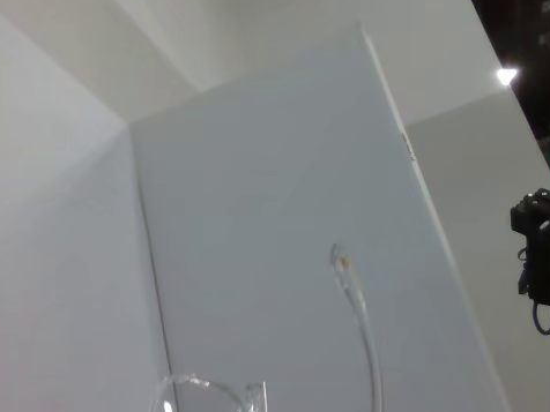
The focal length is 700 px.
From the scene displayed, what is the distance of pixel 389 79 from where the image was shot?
2.39 metres

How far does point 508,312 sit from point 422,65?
89.2cm

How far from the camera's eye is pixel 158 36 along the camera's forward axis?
1748 millimetres

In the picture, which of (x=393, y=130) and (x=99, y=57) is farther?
(x=99, y=57)

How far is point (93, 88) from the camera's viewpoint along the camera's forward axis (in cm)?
126.3

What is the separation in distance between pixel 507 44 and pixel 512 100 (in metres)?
4.09

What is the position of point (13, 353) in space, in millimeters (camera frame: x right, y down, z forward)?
(-231, 131, 625)

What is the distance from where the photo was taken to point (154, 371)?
0.88 m

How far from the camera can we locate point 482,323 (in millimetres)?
1956

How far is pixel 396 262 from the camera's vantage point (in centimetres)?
87.9

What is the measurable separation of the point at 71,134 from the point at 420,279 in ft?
1.54

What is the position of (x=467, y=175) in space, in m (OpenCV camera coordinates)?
(0.587, -0.092, 2.158)

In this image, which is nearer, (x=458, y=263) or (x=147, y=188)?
(x=147, y=188)

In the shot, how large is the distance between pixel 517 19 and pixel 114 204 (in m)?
5.47

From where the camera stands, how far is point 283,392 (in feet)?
2.82

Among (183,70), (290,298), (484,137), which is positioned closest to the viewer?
(290,298)

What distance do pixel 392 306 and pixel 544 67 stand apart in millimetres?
5728

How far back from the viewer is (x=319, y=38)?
2557 millimetres

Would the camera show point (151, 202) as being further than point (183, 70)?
No

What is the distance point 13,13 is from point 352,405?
768 mm

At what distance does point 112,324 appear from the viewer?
0.82 m

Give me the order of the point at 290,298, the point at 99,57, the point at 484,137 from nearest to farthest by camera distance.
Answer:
the point at 290,298, the point at 99,57, the point at 484,137

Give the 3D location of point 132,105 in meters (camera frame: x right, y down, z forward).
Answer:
(-0.288, -0.203, 1.417)
